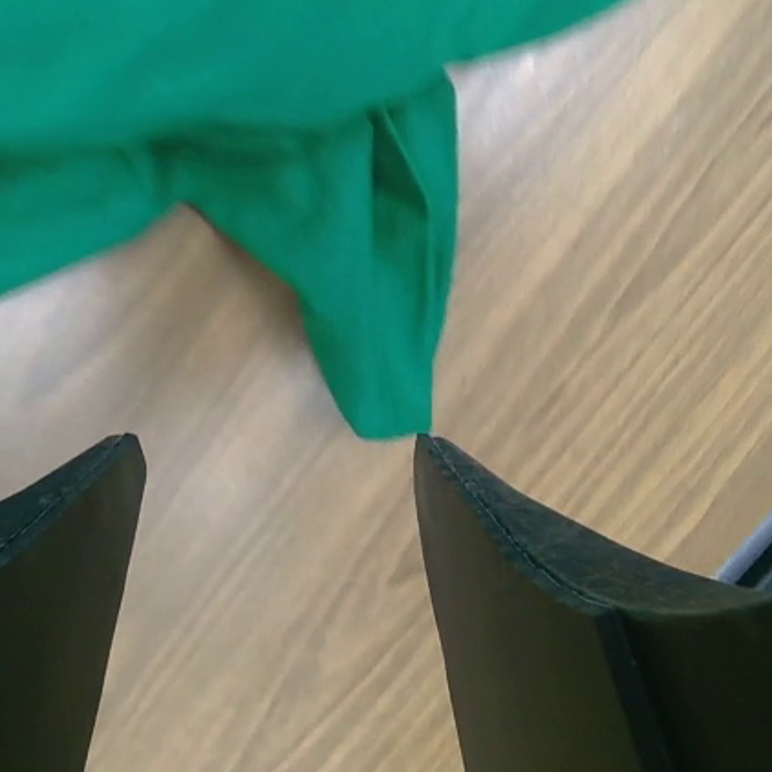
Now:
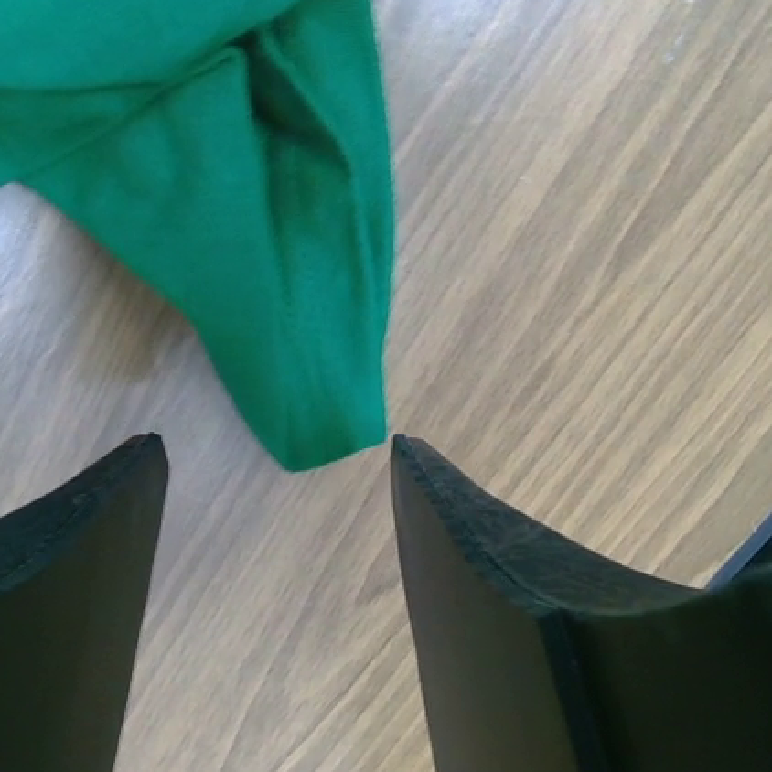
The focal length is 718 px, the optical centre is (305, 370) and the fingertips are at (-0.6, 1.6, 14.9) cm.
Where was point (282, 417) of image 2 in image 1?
[360, 395]
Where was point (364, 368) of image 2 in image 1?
[420, 370]
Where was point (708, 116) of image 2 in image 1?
[688, 208]
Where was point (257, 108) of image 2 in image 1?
[373, 164]
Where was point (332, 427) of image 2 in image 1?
[393, 412]
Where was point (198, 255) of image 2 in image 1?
[319, 259]
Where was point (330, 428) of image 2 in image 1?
[392, 413]
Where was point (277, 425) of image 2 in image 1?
[355, 401]
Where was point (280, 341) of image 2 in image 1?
[369, 329]
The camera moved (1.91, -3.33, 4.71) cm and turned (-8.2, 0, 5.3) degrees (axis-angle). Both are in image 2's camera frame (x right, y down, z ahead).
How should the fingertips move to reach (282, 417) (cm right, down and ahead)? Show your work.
Same point in image 1: (360, 395)
Lens distortion: small
Corrected for the turn = (360, 395) rotated by (8.2, 0, -5.3) degrees = (358, 287)
Disparity in y = 287 - 417 = -130 px
Pixels from centre = 287 - 370 = -83 px
Depth = (focal length × move down - pixels from centre × move ahead) / disparity = (718 × (-3.33) - (-83) × 4.71) / (-130) = (-2390.94 - (-390.93)) / (-130) = -2000.01 / (-130) = 15.4 cm
Right of the camera = (x - centre x) × depth / focal length = (282 - 305) × 15.4 / 718 = -0.5 cm
Down from the camera = (y - centre y) × depth / focal length = (417 - 370) × 15.4 / 718 = 1.0 cm
Offset = (right, down, depth) - fingertips = (-0.5, 1.0, 15.4) - (-0.6, 1.6, 14.9) = (0.1, -0.6, 0.5) cm
Between the fingers? maybe
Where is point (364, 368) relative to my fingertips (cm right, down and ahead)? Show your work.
Same point in image 1: (420, 370)
Lens distortion: small
Corrected for the turn = (420, 370) rotated by (8.2, 0, -5.3) degrees = (416, 256)
Disparity in y = 256 - 368 = -112 px
Pixels from centre = 256 - 370 = -114 px
Depth = (focal length × move down - pixels from centre × move ahead) / disparity = (718 × (-3.33) - (-114) × 4.71) / (-112) = (-2390.94 - (-536.94)) / (-112) = -1854 / (-112) = 16.6 cm
Right of the camera = (x - centre x) × depth / focal length = (364 - 305) × 16.6 / 718 = 1.4 cm
Down from the camera = (y - centre y) × depth / focal length = (368 - 370) × 16.6 / 718 = 0.0 cm
Offset = (right, down, depth) - fingertips = (1.4, 0.0, 16.6) - (-0.6, 1.6, 14.9) = (2.0, -1.6, 1.7) cm
Between the fingers? no
